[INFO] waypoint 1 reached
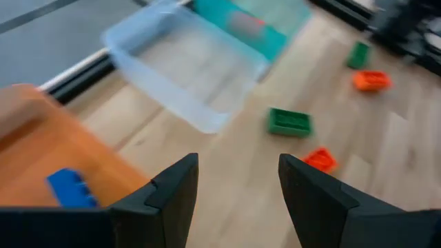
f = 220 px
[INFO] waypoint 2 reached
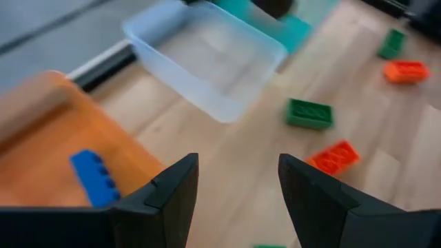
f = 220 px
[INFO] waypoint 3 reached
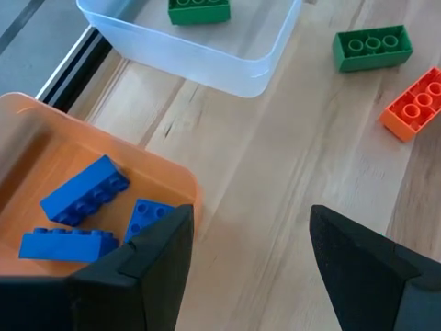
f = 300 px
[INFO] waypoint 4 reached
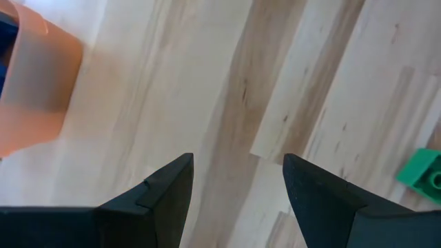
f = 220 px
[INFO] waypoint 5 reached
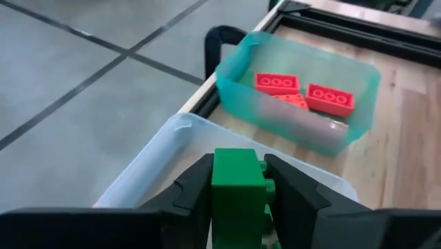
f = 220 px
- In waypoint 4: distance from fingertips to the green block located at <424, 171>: 14.8 centimeters
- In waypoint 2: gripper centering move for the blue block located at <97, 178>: left by 13.6 centimeters / down by 7.0 centimeters
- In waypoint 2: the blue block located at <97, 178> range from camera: 22.3 centimeters
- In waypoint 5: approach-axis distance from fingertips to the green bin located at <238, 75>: 25.4 centimeters
